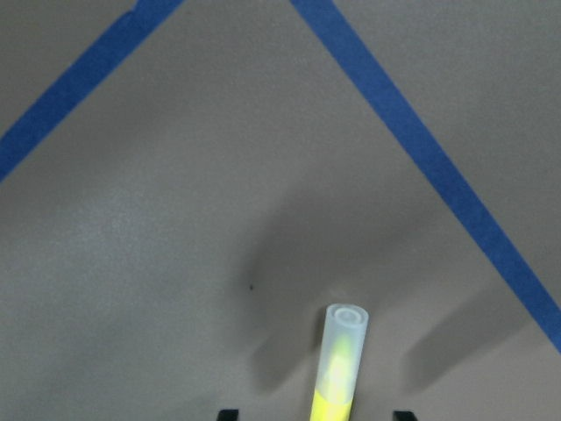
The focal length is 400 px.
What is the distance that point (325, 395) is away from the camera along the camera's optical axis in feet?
0.52

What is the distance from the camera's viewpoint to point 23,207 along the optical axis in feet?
0.48

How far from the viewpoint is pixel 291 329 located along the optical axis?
16.3 centimetres

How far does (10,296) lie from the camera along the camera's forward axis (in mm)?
158

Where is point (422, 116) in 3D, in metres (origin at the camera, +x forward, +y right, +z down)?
(0.138, 0.049, -0.032)

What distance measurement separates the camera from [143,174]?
0.472 ft

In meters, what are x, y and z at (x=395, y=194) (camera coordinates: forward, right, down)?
(0.146, 0.042, -0.005)

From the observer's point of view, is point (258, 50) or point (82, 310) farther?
point (82, 310)

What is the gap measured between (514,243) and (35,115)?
17.8cm

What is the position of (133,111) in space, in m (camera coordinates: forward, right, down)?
(0.138, -0.050, -0.033)

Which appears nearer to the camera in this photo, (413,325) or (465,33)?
(465,33)

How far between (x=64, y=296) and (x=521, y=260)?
17.7 cm

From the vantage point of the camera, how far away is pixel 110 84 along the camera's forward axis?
0.14 m

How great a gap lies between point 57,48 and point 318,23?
3.36 inches

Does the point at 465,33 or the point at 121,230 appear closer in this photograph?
the point at 465,33

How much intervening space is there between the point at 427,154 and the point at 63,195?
131 mm

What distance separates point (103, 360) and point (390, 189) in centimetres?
13.4

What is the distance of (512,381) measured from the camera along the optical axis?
0.558 feet

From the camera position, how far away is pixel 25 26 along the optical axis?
129mm

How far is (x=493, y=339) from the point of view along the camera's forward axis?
0.538 ft

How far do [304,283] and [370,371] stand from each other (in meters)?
0.05
